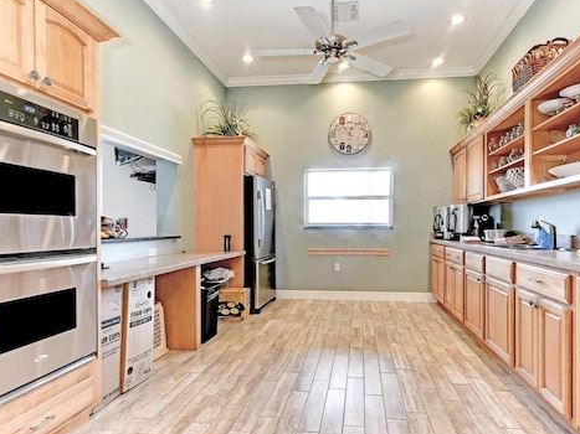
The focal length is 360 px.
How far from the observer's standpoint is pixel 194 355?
10.3 feet

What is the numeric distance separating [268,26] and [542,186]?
327 cm

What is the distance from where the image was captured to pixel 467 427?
182 cm

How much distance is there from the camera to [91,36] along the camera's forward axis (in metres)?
2.21

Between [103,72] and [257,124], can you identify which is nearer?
[103,72]

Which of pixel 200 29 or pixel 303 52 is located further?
pixel 200 29

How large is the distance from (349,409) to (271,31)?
3977 mm

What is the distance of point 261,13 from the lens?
391 centimetres

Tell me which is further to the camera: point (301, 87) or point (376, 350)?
point (301, 87)

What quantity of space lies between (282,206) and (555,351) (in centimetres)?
415

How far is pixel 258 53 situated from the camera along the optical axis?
3821mm

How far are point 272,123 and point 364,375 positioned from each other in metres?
4.04

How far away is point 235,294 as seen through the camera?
432 cm

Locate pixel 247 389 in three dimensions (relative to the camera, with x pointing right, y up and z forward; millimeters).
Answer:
(-274, -1162, 2410)

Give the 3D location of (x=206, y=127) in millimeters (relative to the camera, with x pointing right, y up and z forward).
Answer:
(-1082, 1191, 5012)

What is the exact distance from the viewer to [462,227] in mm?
4181

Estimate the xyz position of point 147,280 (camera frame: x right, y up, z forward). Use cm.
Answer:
(-101, -47, 271)

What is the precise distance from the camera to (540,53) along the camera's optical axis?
8.55 feet

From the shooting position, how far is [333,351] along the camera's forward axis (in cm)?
309

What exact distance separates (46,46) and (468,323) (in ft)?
12.1

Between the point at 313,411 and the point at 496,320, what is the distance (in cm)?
157

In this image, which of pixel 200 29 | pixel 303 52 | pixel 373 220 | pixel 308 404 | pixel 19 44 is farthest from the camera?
pixel 373 220

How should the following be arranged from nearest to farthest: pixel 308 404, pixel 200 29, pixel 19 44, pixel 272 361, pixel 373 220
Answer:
pixel 19 44 < pixel 308 404 < pixel 272 361 < pixel 200 29 < pixel 373 220
